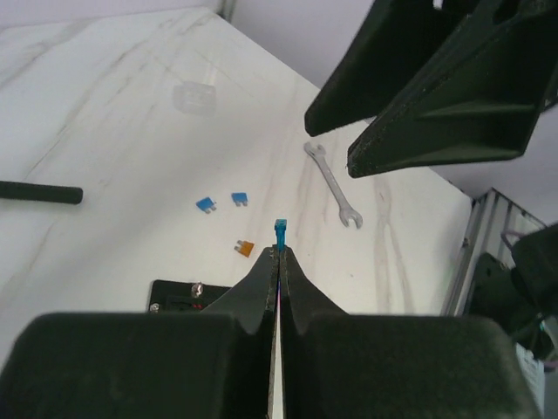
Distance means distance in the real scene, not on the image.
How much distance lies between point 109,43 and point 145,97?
139 mm

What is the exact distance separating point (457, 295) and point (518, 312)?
7.1 centimetres

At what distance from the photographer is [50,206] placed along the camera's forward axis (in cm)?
34.5

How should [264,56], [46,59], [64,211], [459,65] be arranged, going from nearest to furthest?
1. [459,65]
2. [64,211]
3. [46,59]
4. [264,56]

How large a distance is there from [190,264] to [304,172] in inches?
9.37

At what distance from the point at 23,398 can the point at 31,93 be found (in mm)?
518

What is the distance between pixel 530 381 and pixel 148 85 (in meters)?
0.66

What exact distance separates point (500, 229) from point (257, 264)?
0.64 meters

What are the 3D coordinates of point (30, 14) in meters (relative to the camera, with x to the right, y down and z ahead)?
(-0.369, -0.291, 0.502)

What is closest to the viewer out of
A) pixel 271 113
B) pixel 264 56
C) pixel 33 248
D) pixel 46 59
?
pixel 33 248

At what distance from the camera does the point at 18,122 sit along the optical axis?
0.39 metres

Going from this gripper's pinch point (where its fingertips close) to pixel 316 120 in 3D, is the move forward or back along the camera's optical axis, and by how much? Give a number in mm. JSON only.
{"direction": "forward", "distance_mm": 40}

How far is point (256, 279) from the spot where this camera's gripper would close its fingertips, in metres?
0.05

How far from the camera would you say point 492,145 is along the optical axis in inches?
6.27

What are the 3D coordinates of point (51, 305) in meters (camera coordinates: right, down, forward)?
(-0.197, 0.081, 0.291)

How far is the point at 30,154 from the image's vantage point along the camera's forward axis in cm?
37.3

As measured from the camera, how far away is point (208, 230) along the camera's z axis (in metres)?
0.40

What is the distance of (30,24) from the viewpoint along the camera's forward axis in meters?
0.51

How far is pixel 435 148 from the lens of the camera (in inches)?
6.26

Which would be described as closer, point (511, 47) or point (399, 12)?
point (511, 47)

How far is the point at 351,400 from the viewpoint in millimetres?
29

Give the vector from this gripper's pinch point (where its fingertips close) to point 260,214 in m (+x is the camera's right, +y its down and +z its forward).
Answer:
(-0.017, -0.014, 0.288)

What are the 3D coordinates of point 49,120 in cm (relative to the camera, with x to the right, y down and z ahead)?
(-28.0, -11.1, 41.2)

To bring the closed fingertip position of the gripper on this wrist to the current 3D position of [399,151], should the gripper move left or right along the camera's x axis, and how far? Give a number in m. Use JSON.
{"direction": "right", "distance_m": 0.061}

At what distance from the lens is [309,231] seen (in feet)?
1.47

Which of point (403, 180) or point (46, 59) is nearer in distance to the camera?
point (46, 59)

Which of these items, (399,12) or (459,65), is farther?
(399,12)
